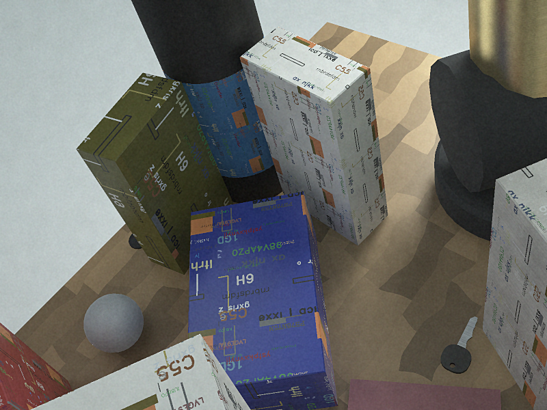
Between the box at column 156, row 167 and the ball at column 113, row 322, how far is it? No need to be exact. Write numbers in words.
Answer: thirteen centimetres
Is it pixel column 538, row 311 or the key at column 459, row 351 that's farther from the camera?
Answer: the key at column 459, row 351
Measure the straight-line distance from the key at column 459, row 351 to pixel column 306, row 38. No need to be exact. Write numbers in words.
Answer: one hundred forty-one centimetres
